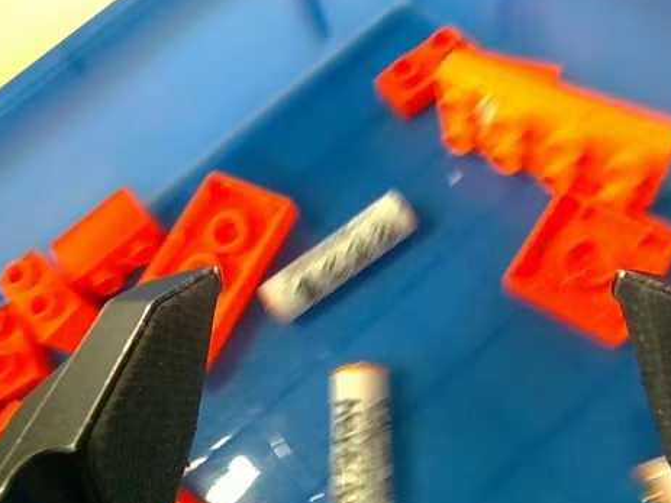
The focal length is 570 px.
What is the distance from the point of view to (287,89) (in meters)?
0.204

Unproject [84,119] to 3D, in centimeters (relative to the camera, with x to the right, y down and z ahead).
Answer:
(-7.5, -4.0, 17.0)

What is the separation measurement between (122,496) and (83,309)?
126mm

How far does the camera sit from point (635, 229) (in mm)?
145

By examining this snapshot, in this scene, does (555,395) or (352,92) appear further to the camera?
(352,92)

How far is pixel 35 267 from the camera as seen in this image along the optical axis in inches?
6.99

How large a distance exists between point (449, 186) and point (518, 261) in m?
0.036

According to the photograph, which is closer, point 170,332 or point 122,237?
point 170,332

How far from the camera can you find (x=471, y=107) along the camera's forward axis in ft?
0.539

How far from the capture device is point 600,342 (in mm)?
144

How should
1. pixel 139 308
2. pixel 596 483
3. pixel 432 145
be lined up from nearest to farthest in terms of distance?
pixel 139 308, pixel 596 483, pixel 432 145

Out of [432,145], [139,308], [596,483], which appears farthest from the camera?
[432,145]

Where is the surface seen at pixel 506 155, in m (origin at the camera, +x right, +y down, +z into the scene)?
(0.049, -0.028, 0.165)

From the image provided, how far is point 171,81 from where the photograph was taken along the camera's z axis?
0.592 ft

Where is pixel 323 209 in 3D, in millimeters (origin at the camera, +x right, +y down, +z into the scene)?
(-4, -13, 183)

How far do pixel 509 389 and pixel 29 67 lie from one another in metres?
0.155

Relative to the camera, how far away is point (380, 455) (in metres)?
0.144

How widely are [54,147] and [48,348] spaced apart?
0.063 m

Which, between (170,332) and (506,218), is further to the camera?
(506,218)

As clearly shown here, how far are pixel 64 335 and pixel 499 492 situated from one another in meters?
0.131

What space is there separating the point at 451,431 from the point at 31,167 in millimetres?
142

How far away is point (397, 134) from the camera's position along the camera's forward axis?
188mm

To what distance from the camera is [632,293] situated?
0.097 metres
